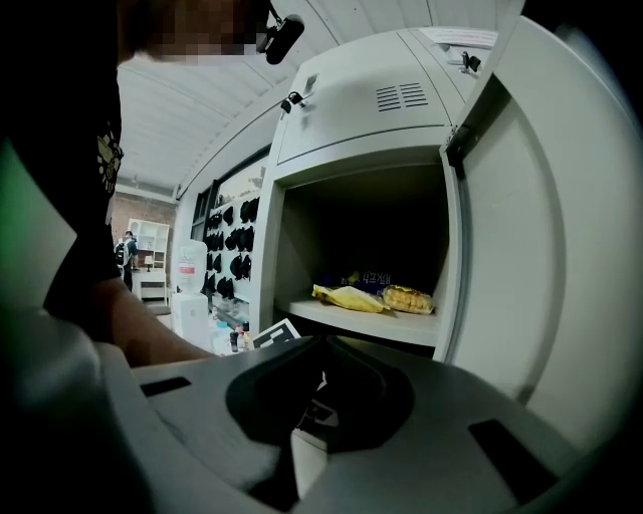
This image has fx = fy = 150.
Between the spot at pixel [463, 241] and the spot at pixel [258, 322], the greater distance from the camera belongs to the spot at pixel [258, 322].
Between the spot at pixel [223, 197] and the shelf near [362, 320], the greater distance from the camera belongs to the spot at pixel [223, 197].
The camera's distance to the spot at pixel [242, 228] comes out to 1.6m.
